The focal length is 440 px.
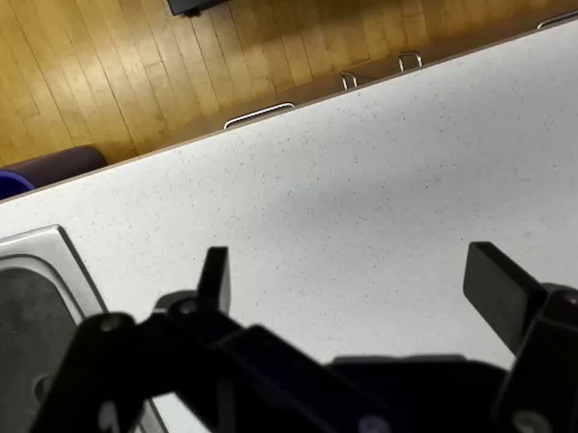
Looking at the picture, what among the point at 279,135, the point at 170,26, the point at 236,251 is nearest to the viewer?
the point at 279,135

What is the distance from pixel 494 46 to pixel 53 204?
52.9cm

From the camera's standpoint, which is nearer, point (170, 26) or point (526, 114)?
point (526, 114)

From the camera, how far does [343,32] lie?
4.337 feet

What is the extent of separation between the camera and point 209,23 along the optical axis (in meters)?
1.291

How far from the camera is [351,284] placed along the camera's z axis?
0.567 meters

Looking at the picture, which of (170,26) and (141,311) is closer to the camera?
(141,311)

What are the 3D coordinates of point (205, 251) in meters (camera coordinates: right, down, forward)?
(-0.103, 0.044, 0.539)

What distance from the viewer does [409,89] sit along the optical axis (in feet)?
1.611

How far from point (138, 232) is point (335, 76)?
1002mm

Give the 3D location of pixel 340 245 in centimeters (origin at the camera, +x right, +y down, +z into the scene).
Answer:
(6.3, 3.5, 54.8)

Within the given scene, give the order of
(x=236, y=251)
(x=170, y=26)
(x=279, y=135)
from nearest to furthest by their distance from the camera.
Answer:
(x=279, y=135) < (x=236, y=251) < (x=170, y=26)

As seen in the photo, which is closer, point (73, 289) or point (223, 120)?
point (73, 289)

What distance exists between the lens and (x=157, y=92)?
136.0 centimetres

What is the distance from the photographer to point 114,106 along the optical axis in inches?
53.82

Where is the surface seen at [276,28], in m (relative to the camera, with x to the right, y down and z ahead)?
(-0.040, -0.563, 1.307)

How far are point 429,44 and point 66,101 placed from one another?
1.142m

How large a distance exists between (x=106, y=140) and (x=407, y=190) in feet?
3.816

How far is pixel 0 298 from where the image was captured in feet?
2.234

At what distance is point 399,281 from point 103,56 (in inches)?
46.22

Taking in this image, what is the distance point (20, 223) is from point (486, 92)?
1.840ft

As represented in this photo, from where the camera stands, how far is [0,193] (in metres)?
0.885

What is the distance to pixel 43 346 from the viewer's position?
2.353 ft
